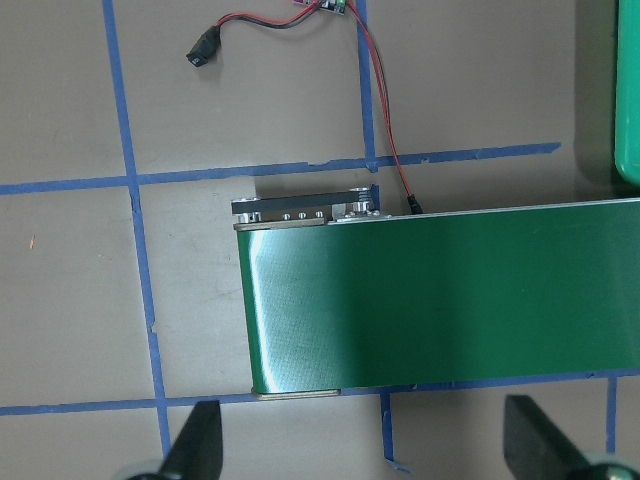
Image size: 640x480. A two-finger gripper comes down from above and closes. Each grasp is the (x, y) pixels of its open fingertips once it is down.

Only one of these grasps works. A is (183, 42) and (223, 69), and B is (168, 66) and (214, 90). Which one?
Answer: A

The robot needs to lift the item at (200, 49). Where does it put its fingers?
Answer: [[192, 35], [224, 60]]

